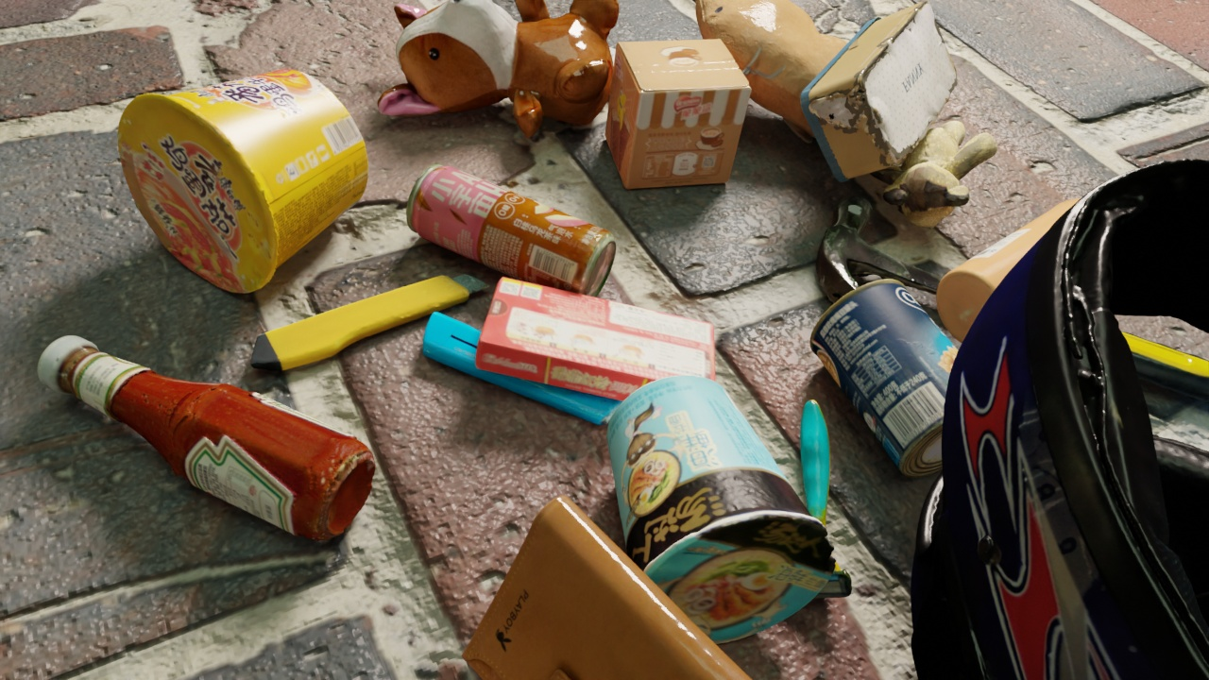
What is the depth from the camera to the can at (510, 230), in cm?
62.9
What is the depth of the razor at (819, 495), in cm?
52.3
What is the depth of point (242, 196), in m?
0.544
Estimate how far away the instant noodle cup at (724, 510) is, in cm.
47.6
